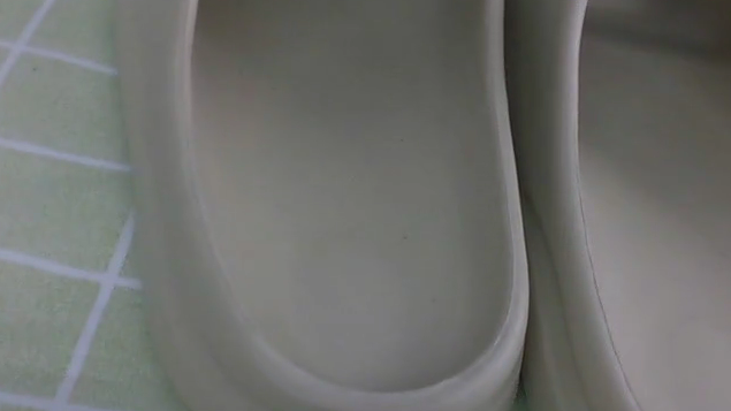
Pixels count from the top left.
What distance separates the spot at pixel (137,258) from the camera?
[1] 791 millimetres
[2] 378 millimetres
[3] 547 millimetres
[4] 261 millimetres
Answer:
[4] 261 millimetres
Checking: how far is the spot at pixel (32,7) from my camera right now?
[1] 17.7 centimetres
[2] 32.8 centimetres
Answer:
[2] 32.8 centimetres
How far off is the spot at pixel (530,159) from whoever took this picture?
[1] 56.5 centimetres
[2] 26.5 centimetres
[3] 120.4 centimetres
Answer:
[2] 26.5 centimetres
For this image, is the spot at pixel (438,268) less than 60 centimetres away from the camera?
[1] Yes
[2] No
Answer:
[1] Yes
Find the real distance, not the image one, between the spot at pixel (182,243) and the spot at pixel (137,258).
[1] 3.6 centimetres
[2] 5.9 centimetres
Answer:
[1] 3.6 centimetres
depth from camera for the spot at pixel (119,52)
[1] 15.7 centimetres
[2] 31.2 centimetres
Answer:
[2] 31.2 centimetres
